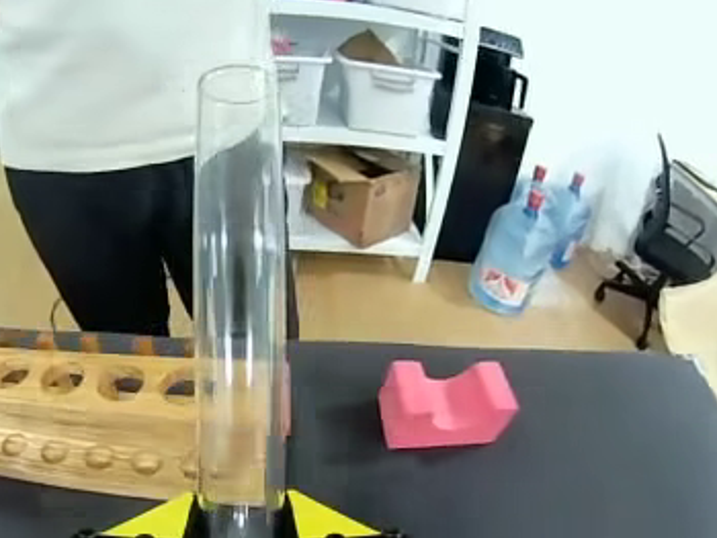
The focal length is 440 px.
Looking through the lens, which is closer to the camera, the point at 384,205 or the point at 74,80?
the point at 74,80

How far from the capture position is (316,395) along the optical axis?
0.280m

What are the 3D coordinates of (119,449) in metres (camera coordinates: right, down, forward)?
(-0.128, 0.098, 0.196)

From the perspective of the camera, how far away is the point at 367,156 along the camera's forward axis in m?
1.553

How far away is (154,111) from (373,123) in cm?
99.1

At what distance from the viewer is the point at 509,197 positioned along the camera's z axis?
1707 mm

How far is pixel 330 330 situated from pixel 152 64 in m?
1.111

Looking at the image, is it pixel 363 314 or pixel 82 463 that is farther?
pixel 363 314

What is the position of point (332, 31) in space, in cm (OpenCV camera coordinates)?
(-4.5, -90.5, 147.1)

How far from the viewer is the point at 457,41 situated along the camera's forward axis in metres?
1.461

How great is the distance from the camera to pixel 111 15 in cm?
31.6

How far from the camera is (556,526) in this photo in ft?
0.740

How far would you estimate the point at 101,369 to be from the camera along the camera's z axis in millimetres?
161

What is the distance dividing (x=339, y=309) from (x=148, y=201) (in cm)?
106.2

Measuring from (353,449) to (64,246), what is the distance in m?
0.420

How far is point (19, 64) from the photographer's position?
1.018 feet

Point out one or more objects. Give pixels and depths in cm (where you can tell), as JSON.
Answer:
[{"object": "pink block", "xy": [447, 401], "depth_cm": 26.7}, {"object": "rack", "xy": [37, 416]}, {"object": "tube", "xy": [238, 273], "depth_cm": 9.6}]

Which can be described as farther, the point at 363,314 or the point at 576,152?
the point at 576,152
